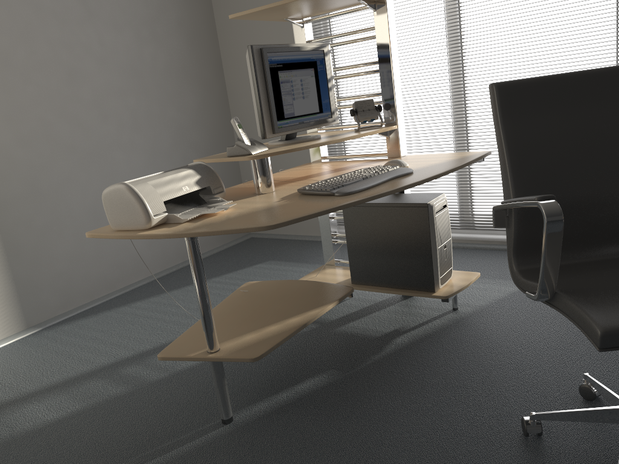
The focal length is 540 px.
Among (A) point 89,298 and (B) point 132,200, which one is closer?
(B) point 132,200

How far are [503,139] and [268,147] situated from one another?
1.09 m

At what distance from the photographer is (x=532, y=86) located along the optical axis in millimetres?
1562

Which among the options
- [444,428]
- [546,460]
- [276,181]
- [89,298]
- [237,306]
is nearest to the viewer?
[546,460]

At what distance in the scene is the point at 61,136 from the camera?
3162mm

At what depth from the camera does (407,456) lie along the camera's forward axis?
161 cm

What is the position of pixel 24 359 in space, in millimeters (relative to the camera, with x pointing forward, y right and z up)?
(2693, -1432, -642)

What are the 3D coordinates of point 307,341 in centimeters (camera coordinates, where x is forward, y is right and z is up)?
(246, -1, -50)

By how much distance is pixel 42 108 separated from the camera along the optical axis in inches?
121

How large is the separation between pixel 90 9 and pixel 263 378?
2.53 metres

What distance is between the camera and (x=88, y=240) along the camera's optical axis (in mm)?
3326

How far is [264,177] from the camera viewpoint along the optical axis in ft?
6.93

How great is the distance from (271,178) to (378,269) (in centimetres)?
78

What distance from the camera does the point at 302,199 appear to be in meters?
1.91

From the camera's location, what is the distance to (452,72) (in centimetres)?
327

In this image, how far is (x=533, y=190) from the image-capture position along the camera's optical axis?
1.54m

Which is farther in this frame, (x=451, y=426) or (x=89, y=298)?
(x=89, y=298)

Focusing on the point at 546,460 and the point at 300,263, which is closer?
the point at 546,460

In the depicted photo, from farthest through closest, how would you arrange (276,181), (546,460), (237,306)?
1. (276,181)
2. (237,306)
3. (546,460)

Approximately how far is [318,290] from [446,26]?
6.61 feet

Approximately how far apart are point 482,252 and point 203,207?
2.02 m

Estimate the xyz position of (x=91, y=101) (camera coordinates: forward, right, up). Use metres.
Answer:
(3.31, -1.35, 0.81)

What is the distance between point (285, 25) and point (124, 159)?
1458 millimetres
